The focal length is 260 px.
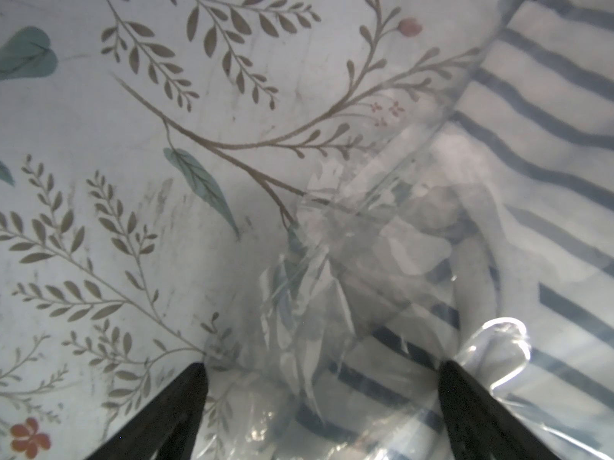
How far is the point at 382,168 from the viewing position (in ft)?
0.317

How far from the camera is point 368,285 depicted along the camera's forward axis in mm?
97

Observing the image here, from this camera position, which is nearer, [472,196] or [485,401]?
[485,401]

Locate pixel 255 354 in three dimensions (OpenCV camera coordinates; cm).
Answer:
(-1.9, 4.4, 10.0)

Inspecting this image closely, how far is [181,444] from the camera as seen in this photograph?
84mm

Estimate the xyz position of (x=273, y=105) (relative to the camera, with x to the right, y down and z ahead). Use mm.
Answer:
(-13, -44, 99)

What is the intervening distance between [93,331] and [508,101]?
0.580ft

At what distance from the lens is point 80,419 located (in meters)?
0.103

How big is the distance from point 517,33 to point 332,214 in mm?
94

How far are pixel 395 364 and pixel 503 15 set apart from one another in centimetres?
13.0

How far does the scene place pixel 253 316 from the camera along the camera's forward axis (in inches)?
3.92

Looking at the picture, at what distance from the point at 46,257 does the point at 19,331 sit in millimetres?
28

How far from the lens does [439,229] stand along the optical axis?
0.095 meters

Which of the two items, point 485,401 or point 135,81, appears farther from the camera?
point 135,81

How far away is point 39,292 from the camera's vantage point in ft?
0.340

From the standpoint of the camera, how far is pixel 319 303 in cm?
9.8

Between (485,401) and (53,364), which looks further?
(53,364)
